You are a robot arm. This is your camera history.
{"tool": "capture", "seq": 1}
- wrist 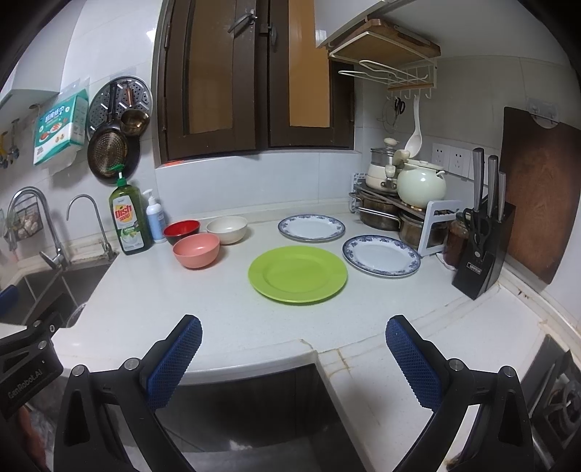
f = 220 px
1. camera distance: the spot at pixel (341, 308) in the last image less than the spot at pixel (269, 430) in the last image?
Yep
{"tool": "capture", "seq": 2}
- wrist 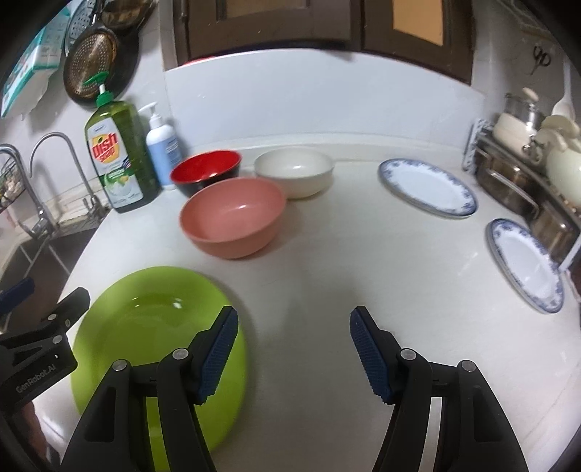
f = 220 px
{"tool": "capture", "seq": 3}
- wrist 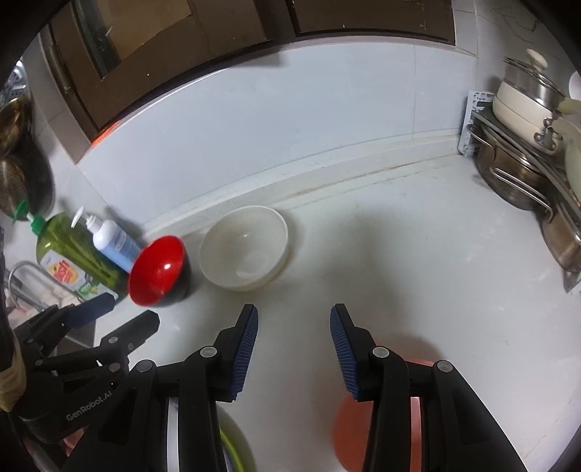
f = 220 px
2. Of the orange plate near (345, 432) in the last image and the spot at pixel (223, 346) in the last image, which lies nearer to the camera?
The spot at pixel (223, 346) in the last image
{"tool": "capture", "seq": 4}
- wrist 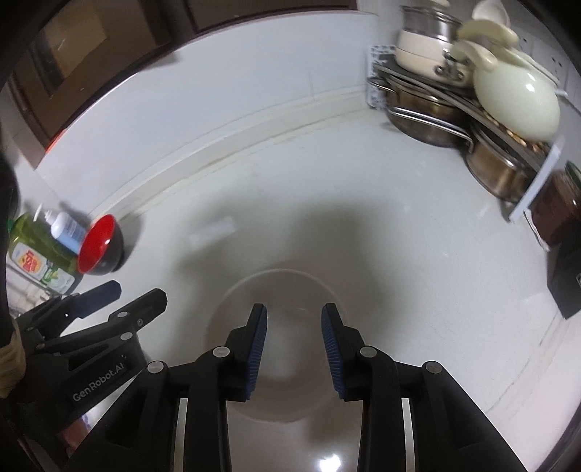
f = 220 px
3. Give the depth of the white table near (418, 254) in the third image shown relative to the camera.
27.4 cm
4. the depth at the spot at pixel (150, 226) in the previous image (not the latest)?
36.6 cm
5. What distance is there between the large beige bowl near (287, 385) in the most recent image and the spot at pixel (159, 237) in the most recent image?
30.0 cm
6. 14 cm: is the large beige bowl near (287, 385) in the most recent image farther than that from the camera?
Yep
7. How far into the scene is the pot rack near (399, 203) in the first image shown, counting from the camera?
58.9 cm
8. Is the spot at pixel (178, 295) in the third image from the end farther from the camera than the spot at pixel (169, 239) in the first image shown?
Nope
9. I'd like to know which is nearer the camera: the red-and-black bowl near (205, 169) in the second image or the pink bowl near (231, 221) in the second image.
The pink bowl
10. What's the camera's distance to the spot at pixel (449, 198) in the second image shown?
34.9 cm
